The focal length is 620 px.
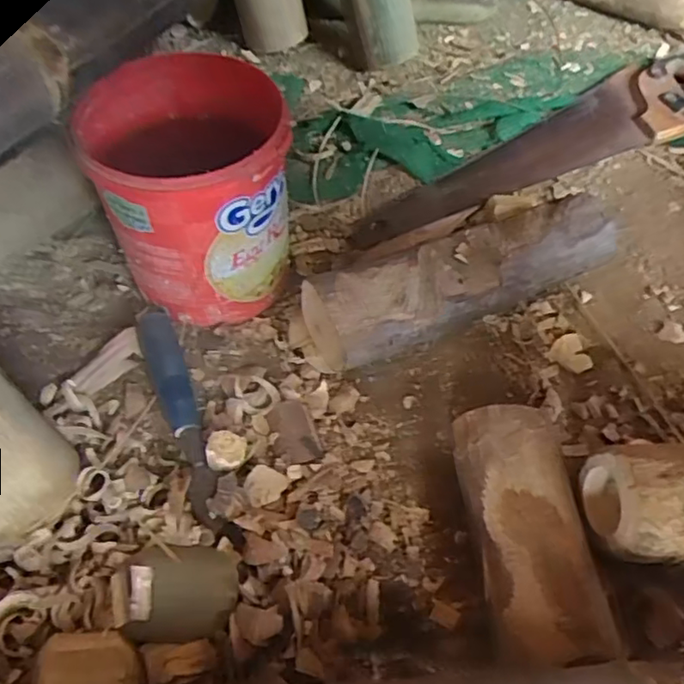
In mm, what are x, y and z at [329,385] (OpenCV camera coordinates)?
(-10, 33, 479)

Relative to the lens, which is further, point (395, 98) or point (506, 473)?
point (395, 98)

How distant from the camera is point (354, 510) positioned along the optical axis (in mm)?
416

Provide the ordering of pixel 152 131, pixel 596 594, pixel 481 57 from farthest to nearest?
1. pixel 481 57
2. pixel 152 131
3. pixel 596 594

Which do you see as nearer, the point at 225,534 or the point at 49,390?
the point at 225,534

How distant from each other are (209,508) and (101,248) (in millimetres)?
268

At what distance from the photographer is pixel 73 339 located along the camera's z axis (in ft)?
1.609

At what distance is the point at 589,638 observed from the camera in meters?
0.334

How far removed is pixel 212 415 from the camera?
45.3cm

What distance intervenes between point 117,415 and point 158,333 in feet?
0.215

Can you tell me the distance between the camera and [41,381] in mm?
460

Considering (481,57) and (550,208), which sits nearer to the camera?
(550,208)

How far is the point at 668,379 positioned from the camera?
500mm

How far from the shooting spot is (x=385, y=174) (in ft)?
2.036

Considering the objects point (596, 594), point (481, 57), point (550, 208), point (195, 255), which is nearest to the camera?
point (596, 594)

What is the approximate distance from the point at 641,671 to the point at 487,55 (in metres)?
0.707

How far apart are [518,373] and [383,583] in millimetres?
199

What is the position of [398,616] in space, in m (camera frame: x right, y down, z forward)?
(0.035, 0.170, 0.385)

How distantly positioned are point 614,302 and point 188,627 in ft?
1.412

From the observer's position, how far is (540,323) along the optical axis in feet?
1.705

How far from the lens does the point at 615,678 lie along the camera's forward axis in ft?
0.972

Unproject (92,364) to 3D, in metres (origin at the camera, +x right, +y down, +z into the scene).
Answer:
(-0.184, 0.017, 0.458)

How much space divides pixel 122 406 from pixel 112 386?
0.020 meters
